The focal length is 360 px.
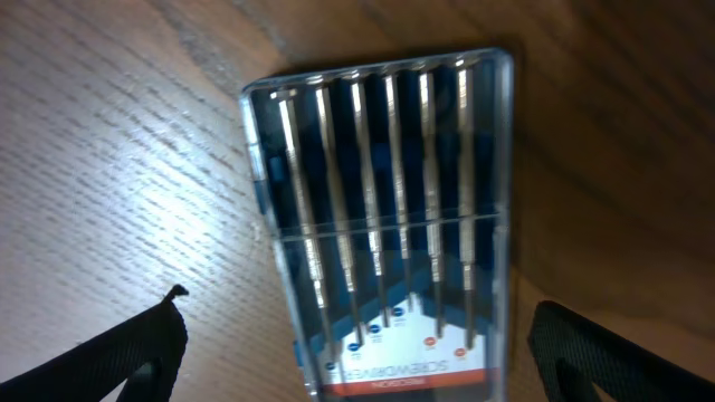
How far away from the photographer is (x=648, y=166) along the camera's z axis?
0.12 metres

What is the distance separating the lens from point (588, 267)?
13.0cm

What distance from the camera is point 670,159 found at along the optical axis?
0.12 m

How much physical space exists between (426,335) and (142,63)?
0.13 metres

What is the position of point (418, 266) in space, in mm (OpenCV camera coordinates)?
(22, 23, 126)

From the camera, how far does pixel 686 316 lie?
137 mm

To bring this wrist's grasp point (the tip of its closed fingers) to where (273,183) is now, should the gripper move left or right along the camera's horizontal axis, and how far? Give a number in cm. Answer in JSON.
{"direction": "left", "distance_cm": 2.5}

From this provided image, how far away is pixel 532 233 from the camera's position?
0.12m

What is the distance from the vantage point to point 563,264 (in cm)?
12.9

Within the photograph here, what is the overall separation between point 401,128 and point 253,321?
0.300 feet

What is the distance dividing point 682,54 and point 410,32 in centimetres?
7.9

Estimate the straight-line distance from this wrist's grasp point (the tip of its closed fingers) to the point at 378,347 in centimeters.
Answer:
5.2

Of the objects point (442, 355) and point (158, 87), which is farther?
point (442, 355)

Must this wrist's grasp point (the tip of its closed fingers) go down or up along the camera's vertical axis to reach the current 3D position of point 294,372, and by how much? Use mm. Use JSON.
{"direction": "down", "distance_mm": 37}

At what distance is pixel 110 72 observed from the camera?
0.11 metres

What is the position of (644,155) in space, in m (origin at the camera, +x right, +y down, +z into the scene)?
(0.092, -0.014, 0.114)

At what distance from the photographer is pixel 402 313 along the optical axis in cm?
13.4

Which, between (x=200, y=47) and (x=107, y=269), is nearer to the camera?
(x=200, y=47)

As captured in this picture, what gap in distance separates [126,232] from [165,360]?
5.8 centimetres

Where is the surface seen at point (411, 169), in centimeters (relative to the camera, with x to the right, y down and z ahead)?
(1.8, -1.0, 11.5)

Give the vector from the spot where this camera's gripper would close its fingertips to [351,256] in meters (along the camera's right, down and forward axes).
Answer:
(-0.001, -0.015, 0.030)

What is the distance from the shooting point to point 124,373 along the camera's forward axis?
7.2 centimetres

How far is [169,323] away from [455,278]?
0.09 m

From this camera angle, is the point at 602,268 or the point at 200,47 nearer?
the point at 200,47

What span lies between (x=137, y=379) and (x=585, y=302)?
0.15m
